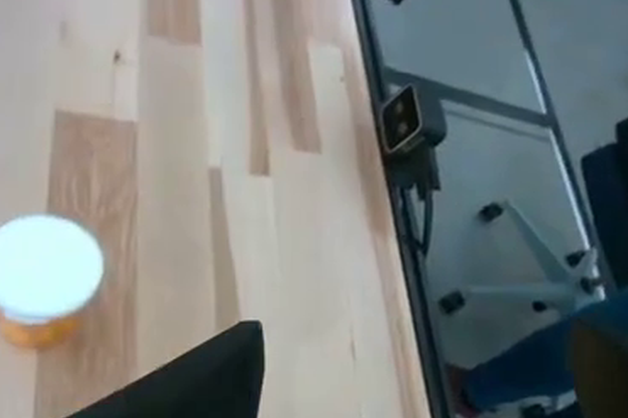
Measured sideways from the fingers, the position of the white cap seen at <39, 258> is 6 inches to the left.
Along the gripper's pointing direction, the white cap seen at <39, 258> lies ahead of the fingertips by 5 inches.
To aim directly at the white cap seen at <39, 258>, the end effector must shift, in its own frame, down.
